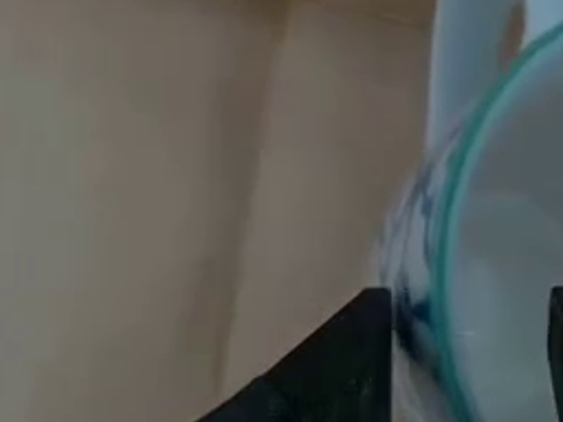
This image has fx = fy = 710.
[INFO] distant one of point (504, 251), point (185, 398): point (185, 398)
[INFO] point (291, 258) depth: 19.5 centimetres
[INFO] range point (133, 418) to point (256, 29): 10.8 centimetres
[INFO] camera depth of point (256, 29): 20.3 centimetres
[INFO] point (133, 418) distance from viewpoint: 18.8 centimetres
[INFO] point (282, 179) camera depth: 19.8 centimetres
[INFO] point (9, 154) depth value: 19.4 centimetres
